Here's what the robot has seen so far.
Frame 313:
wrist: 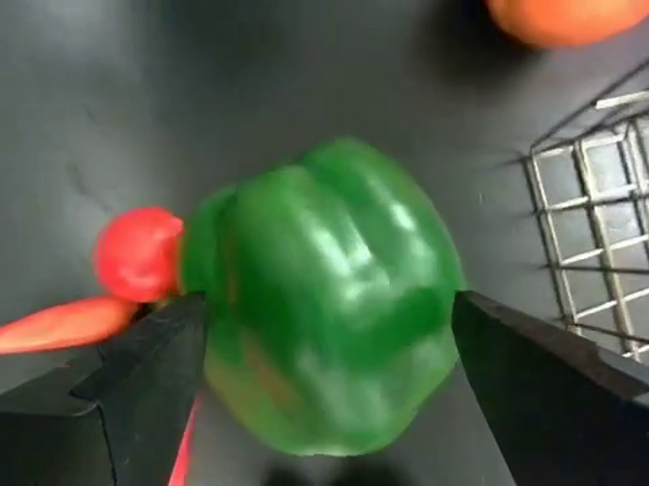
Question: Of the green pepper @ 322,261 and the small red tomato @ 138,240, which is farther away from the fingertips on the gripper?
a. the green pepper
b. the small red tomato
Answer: b

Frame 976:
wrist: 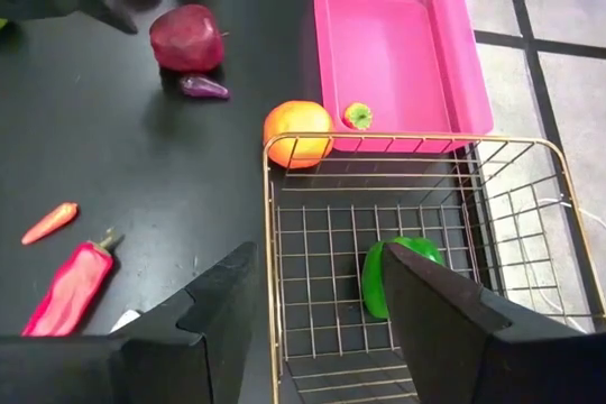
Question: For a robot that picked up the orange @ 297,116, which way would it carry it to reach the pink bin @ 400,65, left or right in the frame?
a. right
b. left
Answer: a

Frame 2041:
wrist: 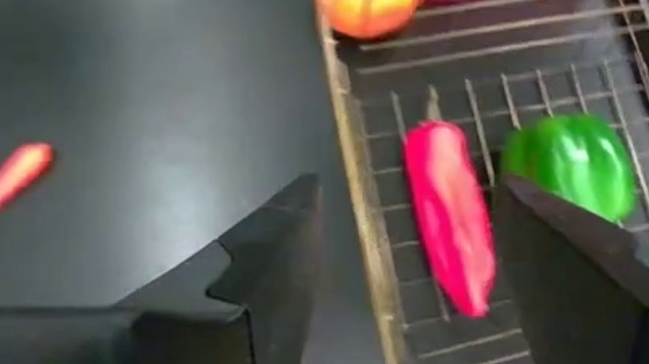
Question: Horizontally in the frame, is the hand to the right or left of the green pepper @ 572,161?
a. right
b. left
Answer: b

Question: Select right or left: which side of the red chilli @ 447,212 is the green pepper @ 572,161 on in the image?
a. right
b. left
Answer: a

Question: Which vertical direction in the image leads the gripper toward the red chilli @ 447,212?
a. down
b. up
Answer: a

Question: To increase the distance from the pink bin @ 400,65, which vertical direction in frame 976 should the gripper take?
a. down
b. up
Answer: a

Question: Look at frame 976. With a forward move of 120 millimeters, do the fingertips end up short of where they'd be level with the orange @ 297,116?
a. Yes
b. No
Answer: a

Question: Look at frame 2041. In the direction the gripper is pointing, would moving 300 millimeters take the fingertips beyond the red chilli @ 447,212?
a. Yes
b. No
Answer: a

